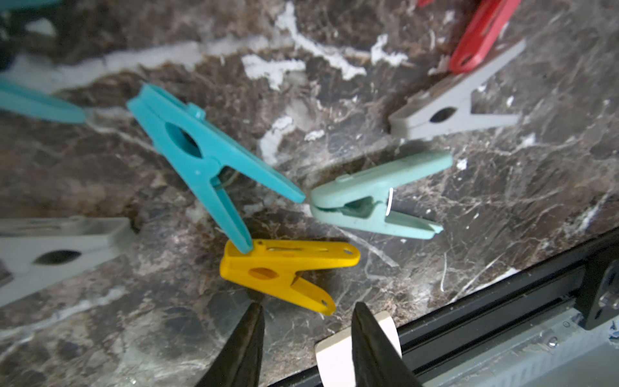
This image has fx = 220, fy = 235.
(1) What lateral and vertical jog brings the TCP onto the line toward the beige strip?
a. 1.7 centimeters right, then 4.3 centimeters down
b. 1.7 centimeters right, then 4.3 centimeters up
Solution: a.
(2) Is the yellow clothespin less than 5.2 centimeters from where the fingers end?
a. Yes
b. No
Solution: a.
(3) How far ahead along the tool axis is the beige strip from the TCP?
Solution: 0.6 centimeters.
